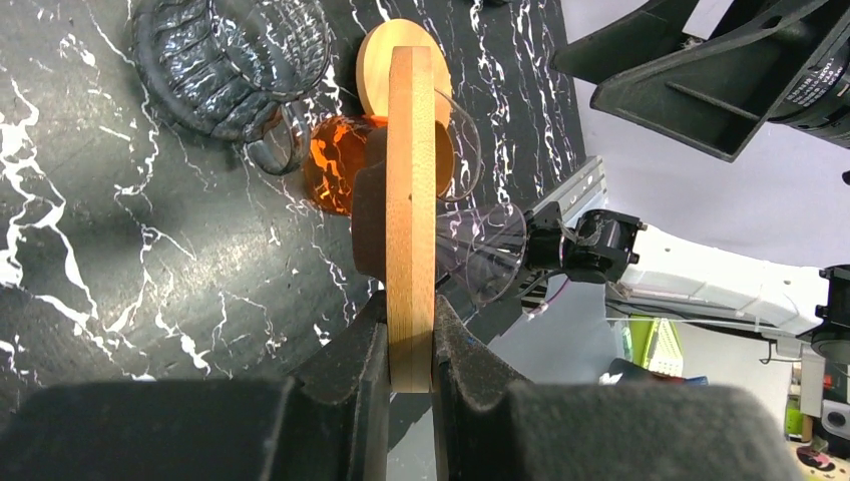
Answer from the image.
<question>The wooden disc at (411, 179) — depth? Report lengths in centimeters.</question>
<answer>About 10.4 cm.</answer>
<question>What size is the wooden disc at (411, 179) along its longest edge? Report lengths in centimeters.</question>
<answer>About 9.3 cm.</answer>
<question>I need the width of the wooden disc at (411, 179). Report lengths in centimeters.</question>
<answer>About 1.2 cm.</answer>
